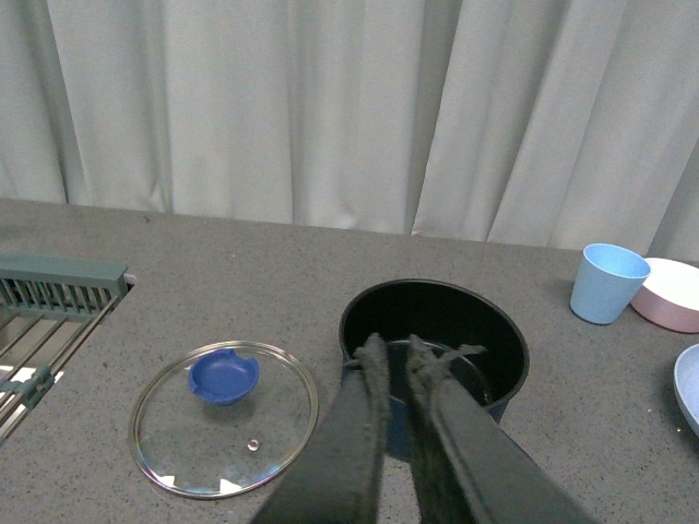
Query: Determine whether pixel (64, 468) is located at a distance greater than 200 mm from the camera. (Y/N)
Result: Y
Query: Give me the range from the camera to pixel (263, 457). A rough figure will do.
Result: ~373 mm
Query: Depth reading at pixel (222, 74)? A rough figure will do.
Result: ~604 mm
Query: Guess how far pixel (217, 213) is from the lens. A rough figure will do.
Result: ~732 mm
Query: How far away from the viewer does pixel (635, 306) sit? A rough figure will do.
Result: ~573 mm
Query: Which would the camera see as farther away: pixel (484, 471) or pixel (123, 508)?
Result: Pixel (123, 508)
Query: How far do you reckon pixel (123, 508) is from pixel (635, 306)? A rough figure will do.
Result: ~618 mm
Query: how far between pixel (484, 471) and pixel (263, 457)
A rough figure will do.
Result: ~350 mm
